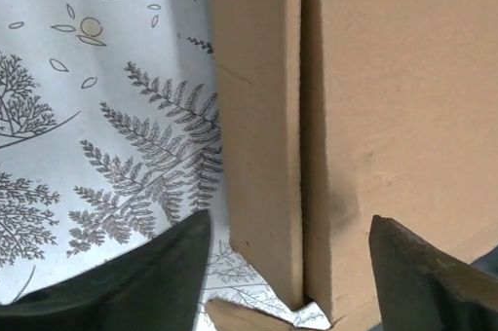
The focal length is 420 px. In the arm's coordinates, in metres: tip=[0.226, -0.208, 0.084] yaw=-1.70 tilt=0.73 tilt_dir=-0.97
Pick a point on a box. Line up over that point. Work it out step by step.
Box: at (409, 45)
Where the gripper would land: (289, 226)
Offset right in the picture ≈ 0.041 m
Offset up in the picture ≈ 0.061 m
Picture right, in the arm's axes = (cos(yaw), sin(yaw)) = (cos(-1.70), sin(-1.70)) = (-0.129, -0.992)
Picture up, in the arm's axes = (-sin(yaw), cos(yaw)) = (0.992, -0.129)
Move = offset right * picture right + offset up * picture up = 0.041 * (-0.129, -0.992) + 0.061 * (0.992, -0.129) = (0.055, -0.049) m
Target = tip + move = (0.226, -0.208) + (0.055, -0.049) = (0.281, -0.257) m
Distance to move = sqrt(0.055^2 + (-0.049)^2) = 0.074 m
Lined up before moving (within 0.02 m)? 0.074 >= 0.02, so no
